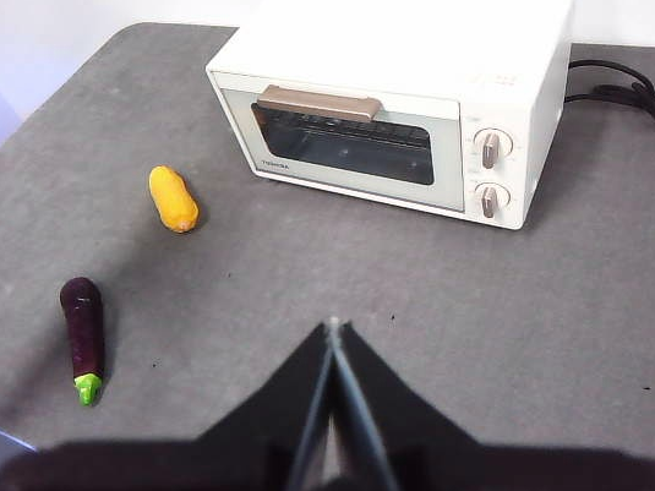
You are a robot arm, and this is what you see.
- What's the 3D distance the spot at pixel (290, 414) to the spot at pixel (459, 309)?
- Roughly 21.1 inches.
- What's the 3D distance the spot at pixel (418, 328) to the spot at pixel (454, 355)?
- Roughly 1.9 inches.
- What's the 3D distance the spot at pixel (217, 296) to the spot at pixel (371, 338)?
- Roughly 7.9 inches.
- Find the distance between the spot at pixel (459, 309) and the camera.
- Roughly 23.6 inches.
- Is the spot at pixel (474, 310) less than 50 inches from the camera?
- Yes.
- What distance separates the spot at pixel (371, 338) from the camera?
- Roughly 23.6 inches.
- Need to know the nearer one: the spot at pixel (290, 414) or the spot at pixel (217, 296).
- The spot at pixel (290, 414).
